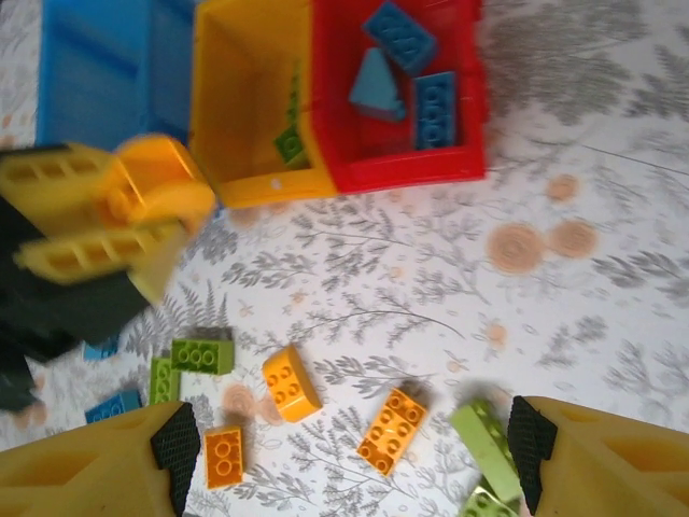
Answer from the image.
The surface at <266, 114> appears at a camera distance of 426 millimetres.
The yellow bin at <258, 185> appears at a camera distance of 375 millimetres.
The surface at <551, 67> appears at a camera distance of 321 millimetres.
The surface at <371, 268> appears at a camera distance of 367 millimetres.
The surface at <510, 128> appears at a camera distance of 330 millimetres.
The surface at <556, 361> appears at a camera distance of 301 millimetres.
